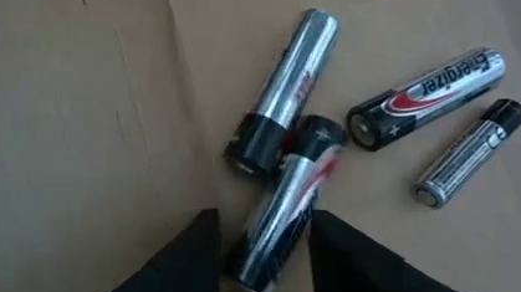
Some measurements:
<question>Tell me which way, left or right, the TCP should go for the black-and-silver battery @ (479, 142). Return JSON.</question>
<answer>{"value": "right"}</answer>
